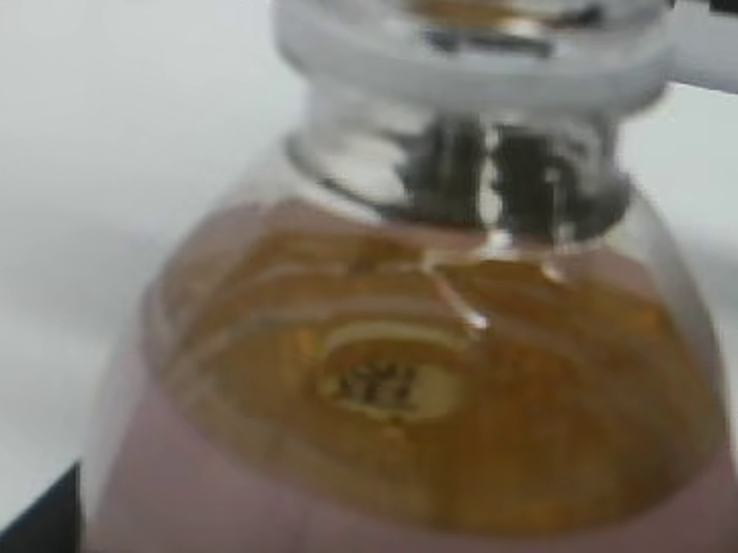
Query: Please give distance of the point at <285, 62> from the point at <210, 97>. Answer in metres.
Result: 0.06
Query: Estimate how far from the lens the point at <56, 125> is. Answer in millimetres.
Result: 474
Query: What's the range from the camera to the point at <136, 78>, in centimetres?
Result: 53
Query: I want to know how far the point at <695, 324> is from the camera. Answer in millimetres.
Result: 365
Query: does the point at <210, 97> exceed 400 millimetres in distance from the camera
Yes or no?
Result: Yes.
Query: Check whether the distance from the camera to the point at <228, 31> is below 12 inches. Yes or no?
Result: No.
